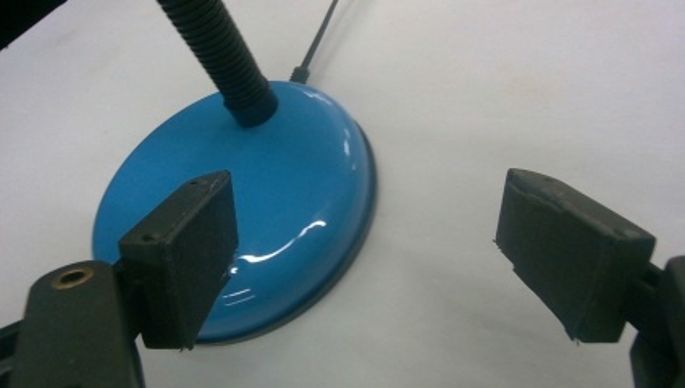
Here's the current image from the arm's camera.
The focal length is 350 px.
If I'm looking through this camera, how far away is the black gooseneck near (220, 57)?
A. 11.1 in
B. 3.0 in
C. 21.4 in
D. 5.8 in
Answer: D.
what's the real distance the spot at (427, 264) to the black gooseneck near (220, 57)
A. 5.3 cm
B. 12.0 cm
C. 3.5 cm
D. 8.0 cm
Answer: B.
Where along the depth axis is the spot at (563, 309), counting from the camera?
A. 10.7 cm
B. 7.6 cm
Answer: B.
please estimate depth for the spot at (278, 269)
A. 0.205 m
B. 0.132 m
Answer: B.
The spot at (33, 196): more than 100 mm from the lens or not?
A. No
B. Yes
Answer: B.
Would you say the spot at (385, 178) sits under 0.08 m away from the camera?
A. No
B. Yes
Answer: A.
